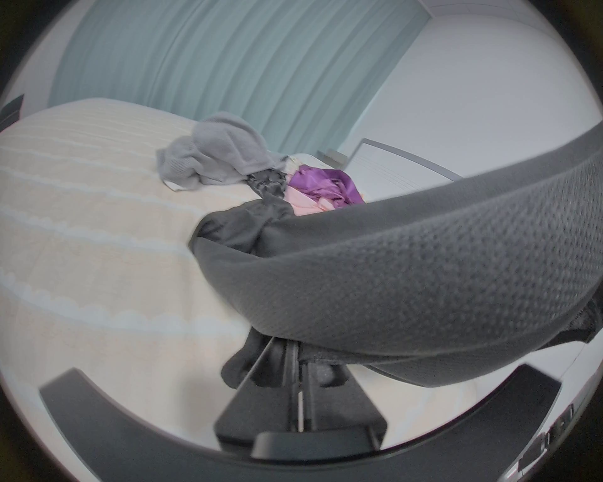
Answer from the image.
How far back from the lens is the surface at 262,149? [cm]

32.2cm

Can you measure the surface at 214,144 to the surface at 333,131? [cm]

150.1cm

Between the surface at 333,131 and the surface at 262,130, what's closest to the camera?

The surface at 262,130

Along the viewing direction, how far away is the surface at 173,288? [cm]

10.9cm

What depth would a depth sensor at the camera report for the surface at 214,144? [cm]

22.7cm

